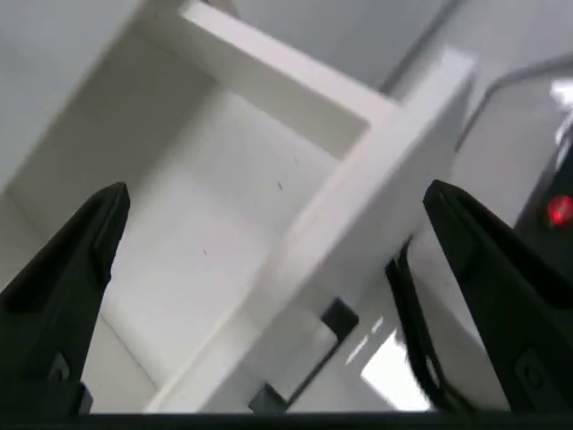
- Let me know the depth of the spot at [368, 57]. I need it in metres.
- 0.533 meters
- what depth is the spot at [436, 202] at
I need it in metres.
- 0.130 meters
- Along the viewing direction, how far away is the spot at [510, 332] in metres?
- 0.096 meters
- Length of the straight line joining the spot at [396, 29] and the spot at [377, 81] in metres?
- 0.072 meters
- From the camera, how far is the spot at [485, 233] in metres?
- 0.109 meters
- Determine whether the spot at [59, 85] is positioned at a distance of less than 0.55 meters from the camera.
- yep
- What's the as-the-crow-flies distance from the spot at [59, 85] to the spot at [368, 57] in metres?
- 0.402 meters
